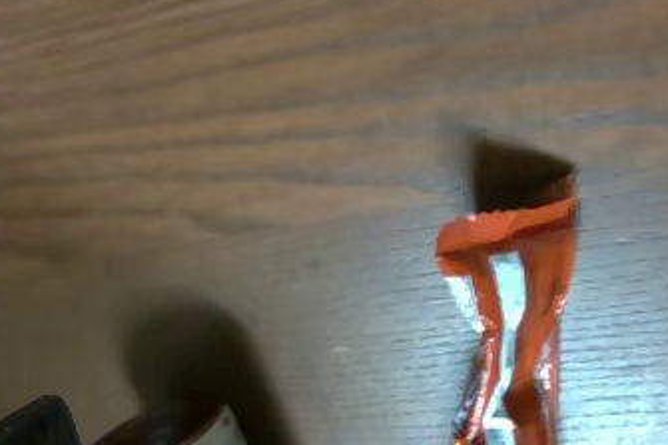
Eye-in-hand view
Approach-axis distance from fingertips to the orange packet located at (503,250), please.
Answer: About 10.8cm.
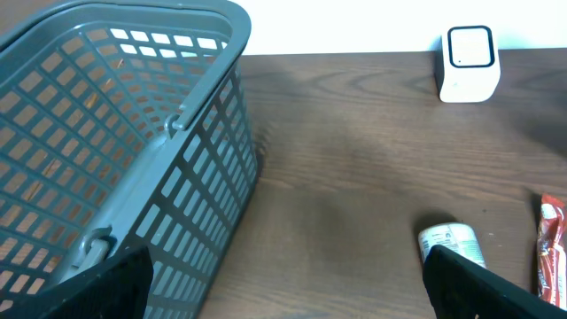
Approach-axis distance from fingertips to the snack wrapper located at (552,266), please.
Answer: About 19.3cm.
